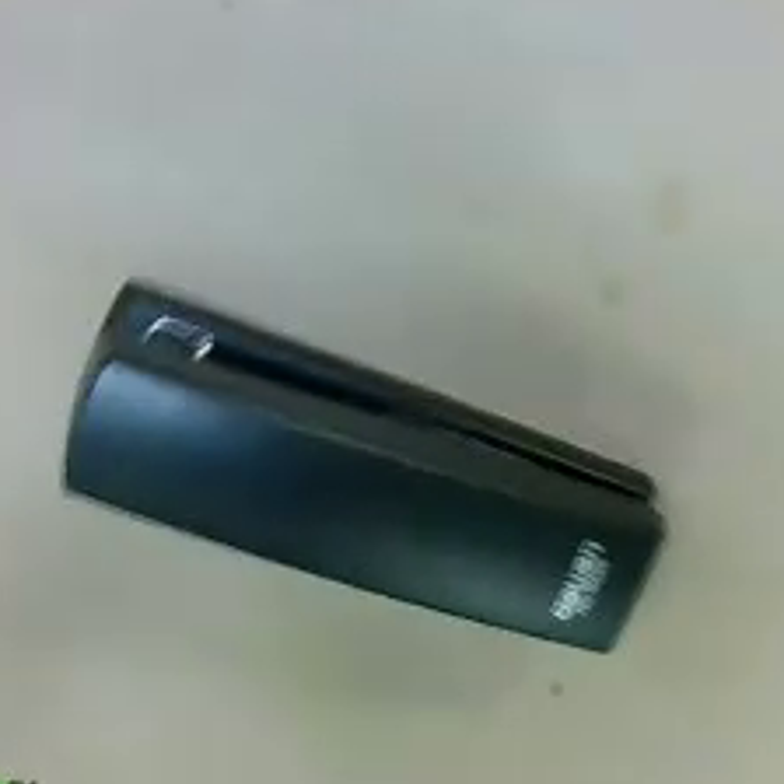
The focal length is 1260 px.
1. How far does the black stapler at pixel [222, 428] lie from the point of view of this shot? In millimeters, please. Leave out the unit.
219
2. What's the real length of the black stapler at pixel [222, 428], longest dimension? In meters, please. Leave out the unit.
0.110
